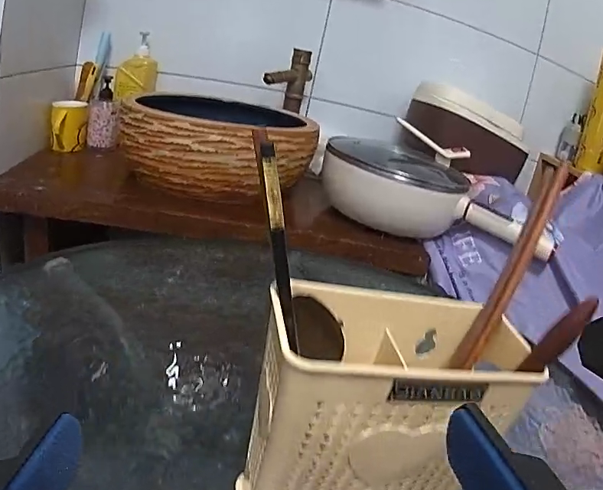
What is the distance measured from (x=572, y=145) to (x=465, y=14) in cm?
46.7

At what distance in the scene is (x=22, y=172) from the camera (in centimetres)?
76.2

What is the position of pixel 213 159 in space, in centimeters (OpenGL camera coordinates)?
(-13.9, 13.7, -73.0)

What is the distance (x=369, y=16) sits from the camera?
1.058 meters

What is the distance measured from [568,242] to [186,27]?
972mm

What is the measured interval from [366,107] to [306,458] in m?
1.056

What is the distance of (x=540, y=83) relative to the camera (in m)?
1.161

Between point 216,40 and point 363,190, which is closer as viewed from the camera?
point 363,190

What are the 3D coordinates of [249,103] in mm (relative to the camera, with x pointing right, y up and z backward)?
(-115, 322, -1033)

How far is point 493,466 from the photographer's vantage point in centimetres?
8.4

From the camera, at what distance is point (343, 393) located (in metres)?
0.192

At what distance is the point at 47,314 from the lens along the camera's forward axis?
1.347 ft

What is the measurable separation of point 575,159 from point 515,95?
0.242 meters

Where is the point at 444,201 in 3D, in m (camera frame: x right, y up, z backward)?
(0.245, 0.076, -0.779)

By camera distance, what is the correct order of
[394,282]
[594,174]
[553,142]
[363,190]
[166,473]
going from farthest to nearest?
[553,142], [594,174], [363,190], [394,282], [166,473]

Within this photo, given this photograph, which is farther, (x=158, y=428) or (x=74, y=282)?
(x=74, y=282)

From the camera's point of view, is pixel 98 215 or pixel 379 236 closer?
pixel 98 215

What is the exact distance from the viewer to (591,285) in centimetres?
76.5

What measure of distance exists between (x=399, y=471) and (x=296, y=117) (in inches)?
33.15

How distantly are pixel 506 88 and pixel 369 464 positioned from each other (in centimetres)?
121.1

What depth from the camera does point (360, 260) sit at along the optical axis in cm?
78.2

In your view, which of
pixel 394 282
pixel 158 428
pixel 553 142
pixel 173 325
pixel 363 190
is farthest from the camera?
pixel 553 142

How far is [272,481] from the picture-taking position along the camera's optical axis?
8.62 inches
